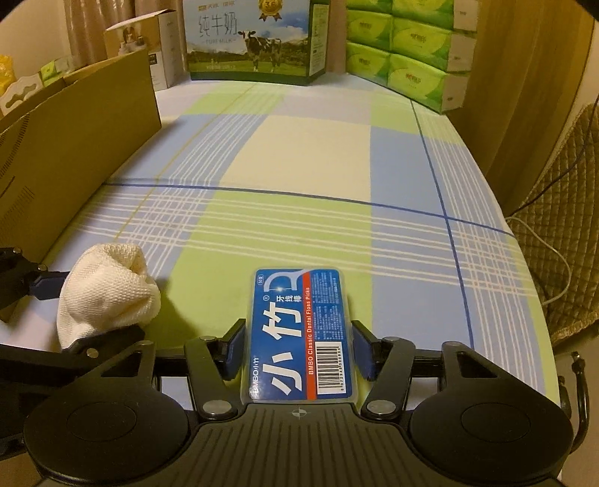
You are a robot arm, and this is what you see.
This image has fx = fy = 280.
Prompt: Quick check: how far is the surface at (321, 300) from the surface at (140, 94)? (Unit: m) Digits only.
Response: 0.350

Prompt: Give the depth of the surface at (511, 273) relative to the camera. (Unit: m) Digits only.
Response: 0.202

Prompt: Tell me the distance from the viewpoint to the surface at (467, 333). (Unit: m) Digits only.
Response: 0.169

